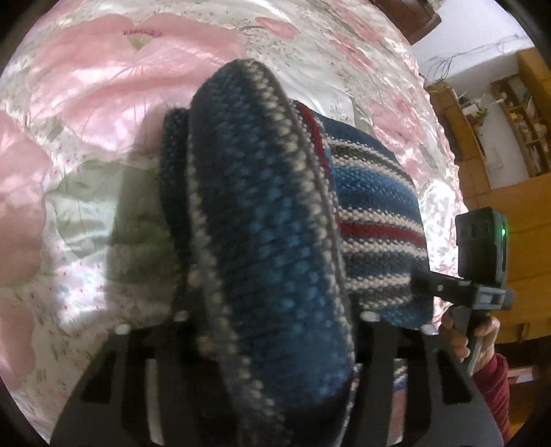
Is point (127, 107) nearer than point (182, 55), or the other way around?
point (127, 107)

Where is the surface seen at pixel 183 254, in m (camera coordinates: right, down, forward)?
(-0.046, 0.014, 0.098)

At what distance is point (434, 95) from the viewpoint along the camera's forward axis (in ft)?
4.366

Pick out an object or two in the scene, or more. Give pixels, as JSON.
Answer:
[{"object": "pink floral satin bedspread", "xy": [103, 79]}, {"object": "red sleeve", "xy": [492, 382]}, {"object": "folded striped knit garment", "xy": [269, 220]}]

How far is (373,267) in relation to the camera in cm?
10.7

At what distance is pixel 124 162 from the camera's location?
0.091 meters

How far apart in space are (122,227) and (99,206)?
0.018 m

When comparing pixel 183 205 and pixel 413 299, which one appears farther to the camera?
pixel 413 299

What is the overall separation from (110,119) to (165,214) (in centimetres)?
7.2

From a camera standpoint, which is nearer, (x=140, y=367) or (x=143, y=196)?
(x=140, y=367)

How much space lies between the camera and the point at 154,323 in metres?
0.087

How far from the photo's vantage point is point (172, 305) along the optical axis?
3.73 inches

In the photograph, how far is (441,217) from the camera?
40.6 centimetres

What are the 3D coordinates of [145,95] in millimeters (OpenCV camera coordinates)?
(-85, -85, 98)

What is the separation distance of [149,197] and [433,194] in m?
0.538

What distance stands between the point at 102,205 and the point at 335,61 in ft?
1.248

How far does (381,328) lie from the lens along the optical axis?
7.2 centimetres

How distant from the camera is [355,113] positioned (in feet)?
0.844
